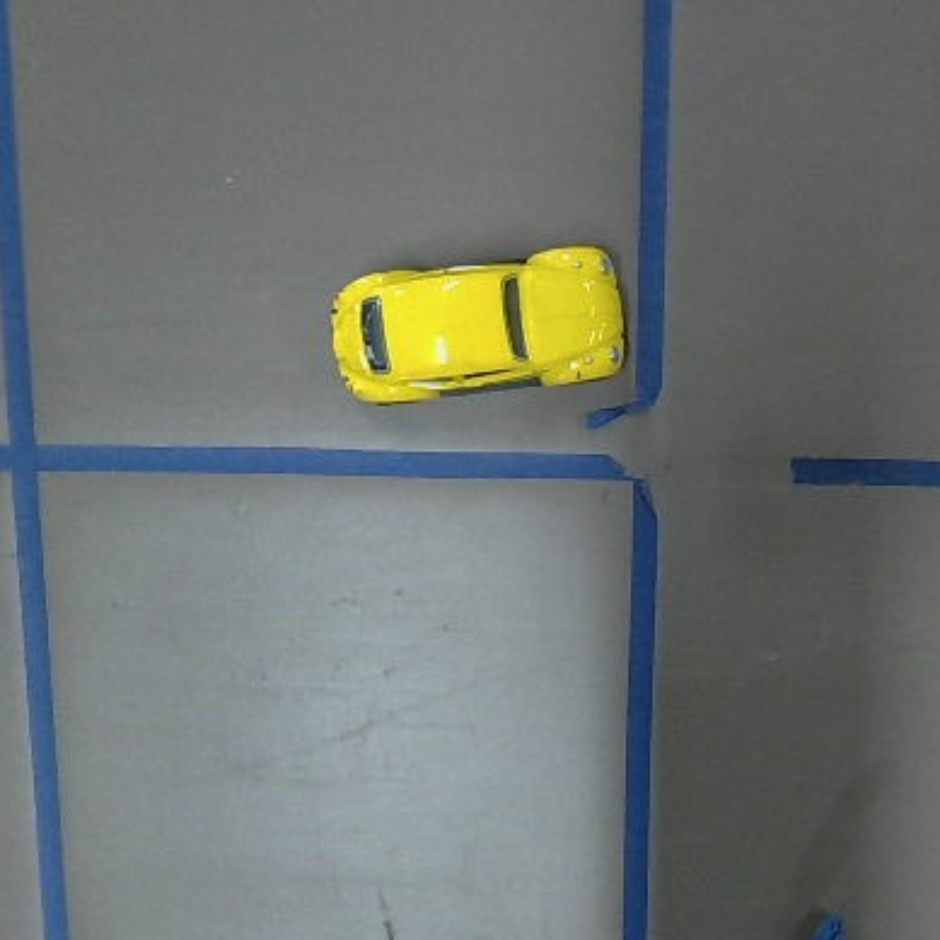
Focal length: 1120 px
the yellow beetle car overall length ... 104 mm
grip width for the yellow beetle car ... 42 mm
